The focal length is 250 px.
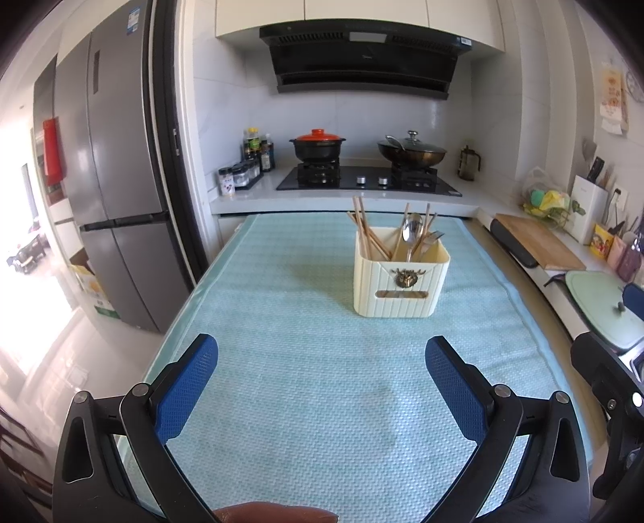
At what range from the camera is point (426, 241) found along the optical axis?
1.464 ft

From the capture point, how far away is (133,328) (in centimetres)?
134.9

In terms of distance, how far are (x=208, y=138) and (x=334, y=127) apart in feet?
2.248

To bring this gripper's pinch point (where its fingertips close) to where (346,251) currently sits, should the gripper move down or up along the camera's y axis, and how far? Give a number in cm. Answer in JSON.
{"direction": "up", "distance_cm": 7.4}

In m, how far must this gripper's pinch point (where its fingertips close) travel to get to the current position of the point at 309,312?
0.340

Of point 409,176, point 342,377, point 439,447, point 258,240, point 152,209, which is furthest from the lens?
point 409,176

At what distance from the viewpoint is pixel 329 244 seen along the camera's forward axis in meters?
0.675

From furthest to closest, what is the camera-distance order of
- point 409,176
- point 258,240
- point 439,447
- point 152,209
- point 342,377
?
point 409,176
point 152,209
point 258,240
point 342,377
point 439,447

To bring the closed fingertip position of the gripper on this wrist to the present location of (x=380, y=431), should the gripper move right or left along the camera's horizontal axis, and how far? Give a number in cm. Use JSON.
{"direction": "right", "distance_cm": 7.9}

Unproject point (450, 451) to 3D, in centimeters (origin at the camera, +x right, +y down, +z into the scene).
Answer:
(17.0, 24.3, 22.4)

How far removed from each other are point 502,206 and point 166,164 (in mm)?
1285

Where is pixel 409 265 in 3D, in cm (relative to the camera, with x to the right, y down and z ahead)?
(14.0, -0.2, 37.3)

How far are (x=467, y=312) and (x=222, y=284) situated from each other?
0.538m

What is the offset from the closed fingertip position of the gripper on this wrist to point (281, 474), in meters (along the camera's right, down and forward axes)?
(-0.047, 0.217, 0.090)

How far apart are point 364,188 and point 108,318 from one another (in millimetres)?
2020

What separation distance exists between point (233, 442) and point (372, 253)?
396mm

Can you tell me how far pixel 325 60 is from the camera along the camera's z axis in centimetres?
84.8

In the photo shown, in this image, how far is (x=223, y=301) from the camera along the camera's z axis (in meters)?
0.492

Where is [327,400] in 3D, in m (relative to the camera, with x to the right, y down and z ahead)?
(0.010, 0.188, 0.315)

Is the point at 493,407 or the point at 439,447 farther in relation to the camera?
the point at 439,447

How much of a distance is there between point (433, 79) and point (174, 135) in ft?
3.814

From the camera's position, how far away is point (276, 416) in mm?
293

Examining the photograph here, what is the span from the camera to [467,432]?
0.203ft

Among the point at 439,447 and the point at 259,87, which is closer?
the point at 439,447

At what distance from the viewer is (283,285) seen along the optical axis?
536 millimetres

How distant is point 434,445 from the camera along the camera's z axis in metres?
0.238

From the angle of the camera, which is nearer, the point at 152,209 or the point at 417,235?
the point at 417,235
